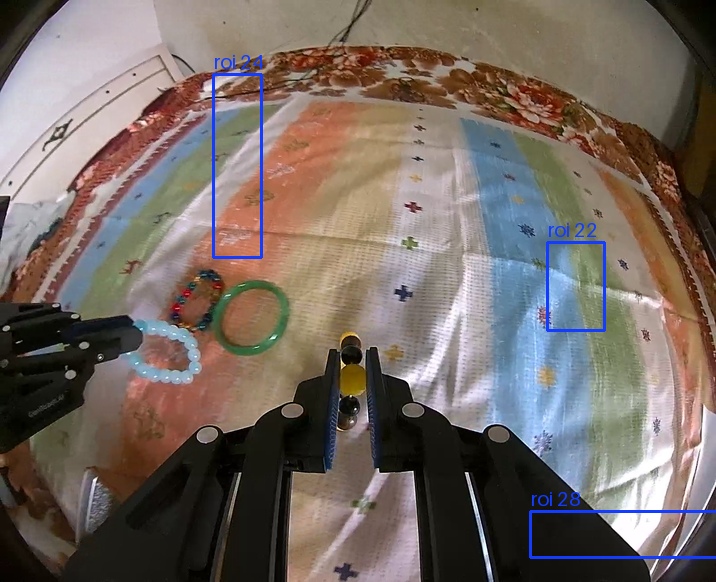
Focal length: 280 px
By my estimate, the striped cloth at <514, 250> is 25.6 cm from the camera.
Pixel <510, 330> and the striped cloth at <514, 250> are 9.6 cm apart.
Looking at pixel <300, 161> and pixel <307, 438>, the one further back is pixel <300, 161>.
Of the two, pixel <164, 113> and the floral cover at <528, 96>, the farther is pixel <164, 113>.
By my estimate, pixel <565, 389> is 17.9 cm from the camera.
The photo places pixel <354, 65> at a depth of 59.7 cm.
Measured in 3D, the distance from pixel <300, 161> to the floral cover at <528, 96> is 65.8 cm.
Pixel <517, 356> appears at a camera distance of 19.8 cm.
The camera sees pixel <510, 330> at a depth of 21.1 cm.
